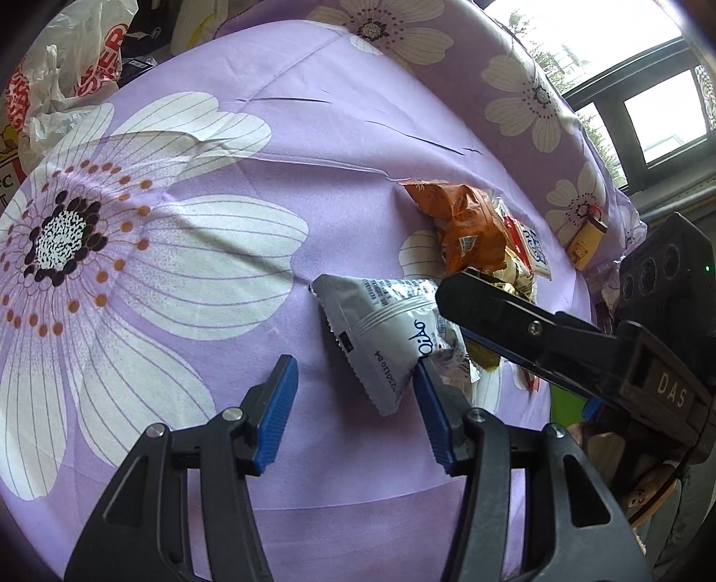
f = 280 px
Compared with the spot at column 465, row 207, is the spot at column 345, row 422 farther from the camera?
No.
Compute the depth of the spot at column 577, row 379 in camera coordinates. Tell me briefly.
6.3 centimetres, roughly.
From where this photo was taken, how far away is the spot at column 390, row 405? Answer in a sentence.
I'd estimate 11.9 centimetres.
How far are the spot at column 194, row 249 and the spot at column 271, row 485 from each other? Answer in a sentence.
It's about 11.6 centimetres.
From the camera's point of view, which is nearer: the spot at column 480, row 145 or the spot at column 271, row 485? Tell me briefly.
the spot at column 271, row 485
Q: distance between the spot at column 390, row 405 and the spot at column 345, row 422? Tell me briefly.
Estimated: 3.0 centimetres.
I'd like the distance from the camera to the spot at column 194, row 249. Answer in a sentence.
Its depth is about 11.1 centimetres.
